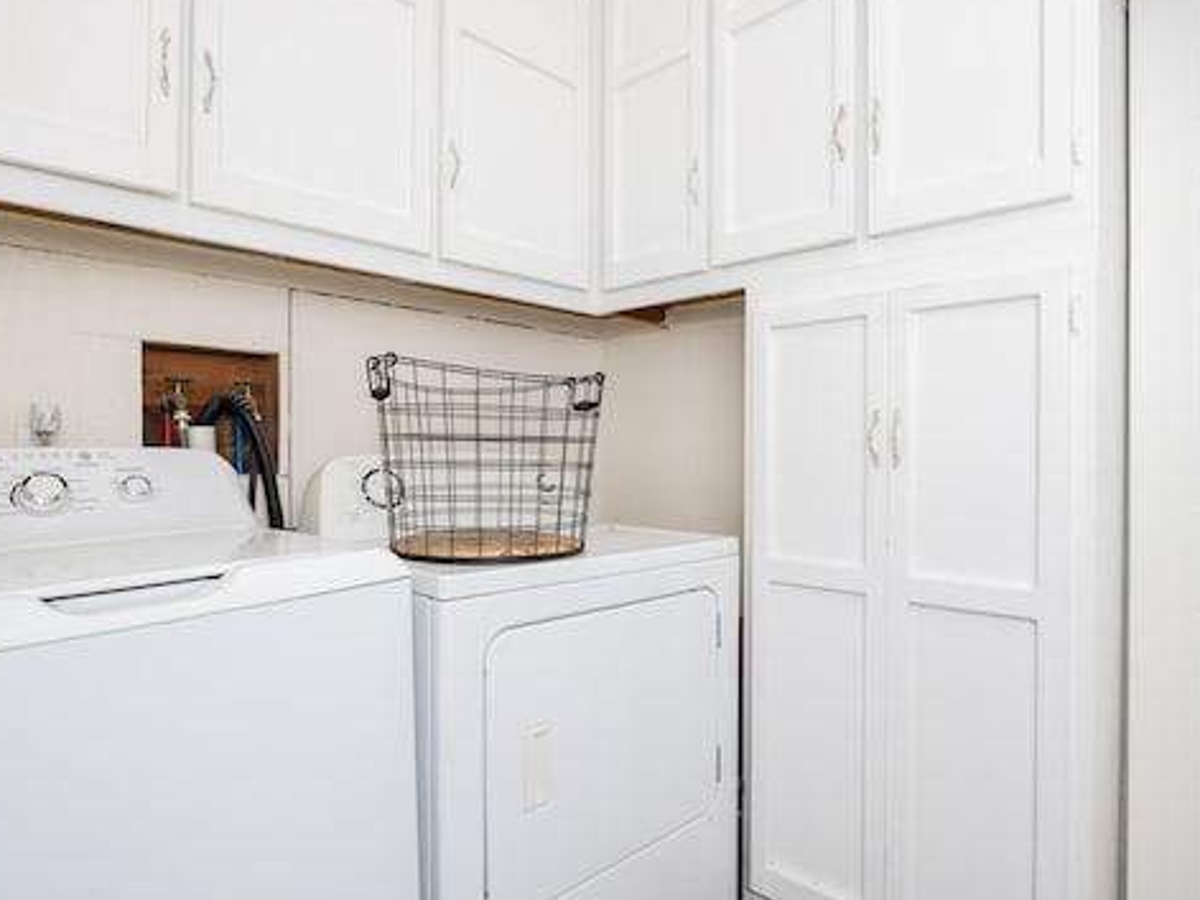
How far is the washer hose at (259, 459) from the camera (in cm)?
161.3
